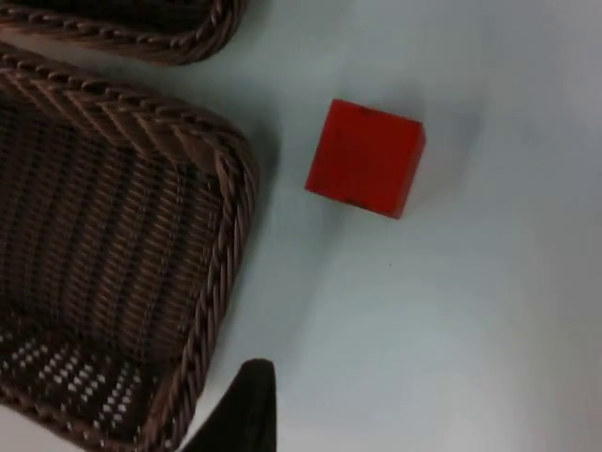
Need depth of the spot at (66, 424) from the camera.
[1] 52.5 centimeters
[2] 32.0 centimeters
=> [2] 32.0 centimeters
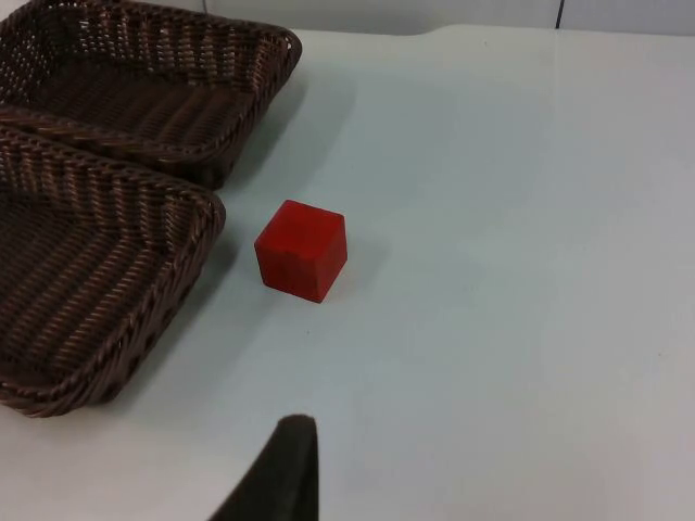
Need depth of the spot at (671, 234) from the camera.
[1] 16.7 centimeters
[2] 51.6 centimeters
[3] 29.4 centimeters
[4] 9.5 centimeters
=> [2] 51.6 centimeters
